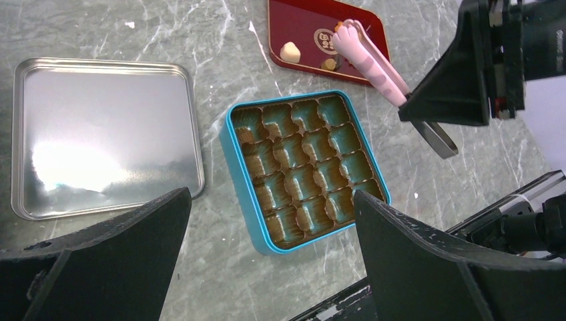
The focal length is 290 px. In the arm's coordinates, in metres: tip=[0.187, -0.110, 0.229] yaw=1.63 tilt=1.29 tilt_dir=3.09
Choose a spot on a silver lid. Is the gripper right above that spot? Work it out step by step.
Silver lid: at (107, 134)
Going straight down, the gripper lands at: (208, 242)
Gap right in the image: about -0.129 m
Gap up in the image: about 0.116 m
Image right, in the arm's axes = (cos(yaw), sin(yaw)) = (cos(1.63), sin(1.63)) = (-0.059, 0.998)
Image up, in the arm's axes = (-sin(yaw), cos(yaw)) = (-0.998, -0.059)
Move = gap right * image right + gap up * image up = -0.129 * (-0.059, 0.998) + 0.116 * (-0.998, -0.059) = (-0.108, -0.136) m
New position = tip + move = (0.187, -0.110) + (-0.108, -0.136) = (0.079, -0.246) m
Length of the move = sqrt((-0.108)^2 + (-0.136)^2) = 0.174 m
Lined up (within 0.02 m)? 0.174 >= 0.02, so no
